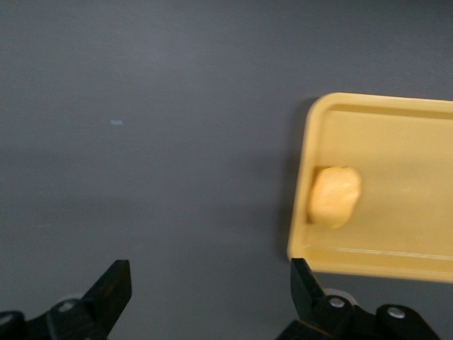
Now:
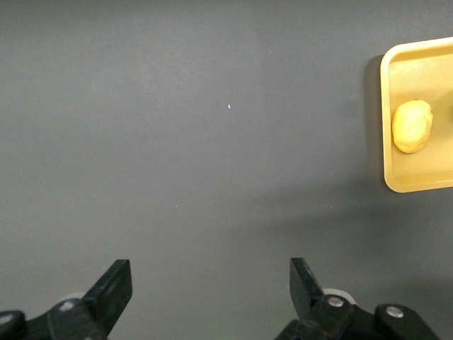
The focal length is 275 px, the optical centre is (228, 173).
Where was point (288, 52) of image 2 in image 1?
[200, 65]
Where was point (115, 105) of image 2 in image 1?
out of view
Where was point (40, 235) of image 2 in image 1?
out of view
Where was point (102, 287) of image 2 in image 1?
on the gripper
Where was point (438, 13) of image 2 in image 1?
[405, 56]
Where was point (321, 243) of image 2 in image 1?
[209, 299]
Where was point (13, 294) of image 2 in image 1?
out of view
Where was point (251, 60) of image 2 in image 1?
[151, 66]
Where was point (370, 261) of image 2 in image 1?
[262, 329]
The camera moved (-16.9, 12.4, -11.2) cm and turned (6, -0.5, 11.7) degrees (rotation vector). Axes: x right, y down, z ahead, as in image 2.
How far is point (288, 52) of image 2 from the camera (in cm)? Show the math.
Match in image 1: (200, 65)
Lens distortion: small
Corrected for the turn = (200, 65) rotated by (-6, 0.5, -11.7) degrees = (186, 104)
Disparity in x = 186 - 288 = -102 px
Pixels from centre = 186 - 228 = -42 px
Depth = (focal length * move right - pixels from centre * move ahead) / disparity = (275 * (-16.9) - (-42) * (-11.2)) / (-102) = (-4647.5 - 470.4) / (-102) = -5117.9 / (-102) = 50.2 cm
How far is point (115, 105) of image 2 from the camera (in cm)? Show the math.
Match in image 1: out of view, so can't triangulate
Depth by eye ~ 51.8 cm
